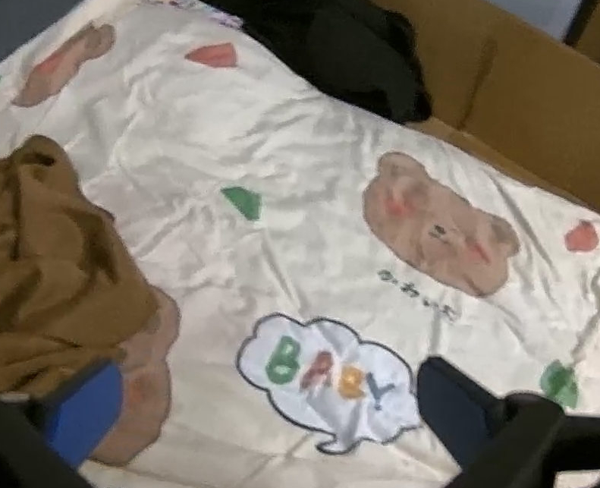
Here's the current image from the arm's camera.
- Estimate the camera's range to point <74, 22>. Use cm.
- Looks like 67 cm.
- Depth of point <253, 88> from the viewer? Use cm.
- Roughly 75 cm from the viewpoint.
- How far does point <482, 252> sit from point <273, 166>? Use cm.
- Roughly 29 cm in a straight line.
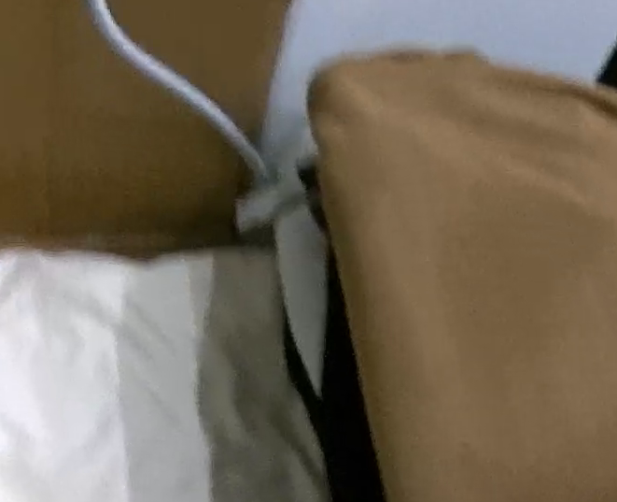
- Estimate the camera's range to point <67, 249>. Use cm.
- Looks like 38 cm.
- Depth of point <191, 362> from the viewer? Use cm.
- Roughly 31 cm from the viewpoint.
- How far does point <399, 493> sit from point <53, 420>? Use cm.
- Roughly 16 cm in a straight line.
